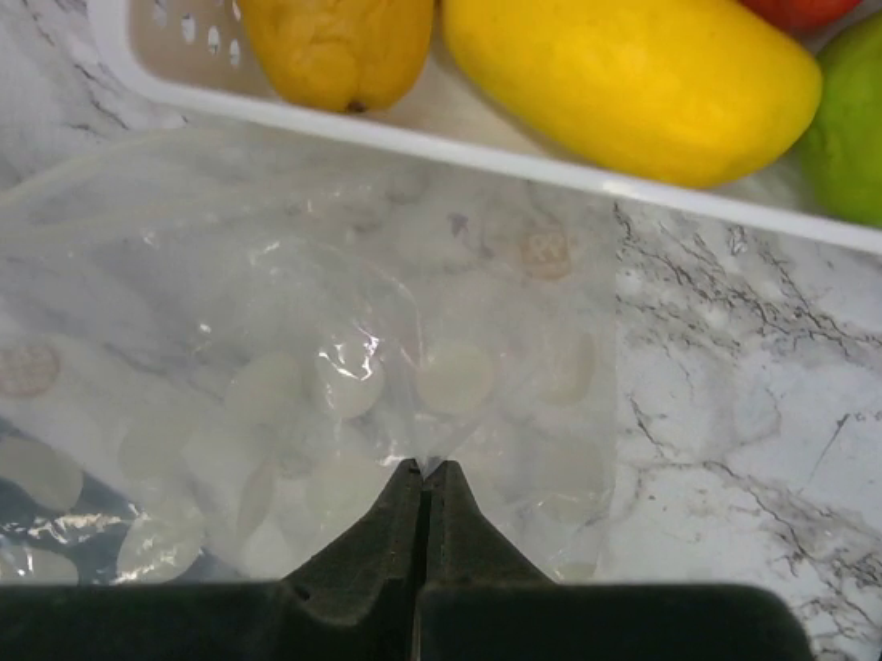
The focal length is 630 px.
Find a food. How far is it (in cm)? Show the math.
Location: (332, 55)
Opposite edges: (255, 56), (425, 56)
Size in the image = 425 - 255 = 170 px
Physical size ≈ 5.4 cm
Depth = focal length · physical size / size in the image = 630 · 5.4 / 170 = 20.0 cm
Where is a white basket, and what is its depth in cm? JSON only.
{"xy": [178, 52], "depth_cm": 18.3}
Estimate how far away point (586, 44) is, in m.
0.184
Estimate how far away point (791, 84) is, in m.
0.180
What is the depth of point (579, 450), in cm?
29.3
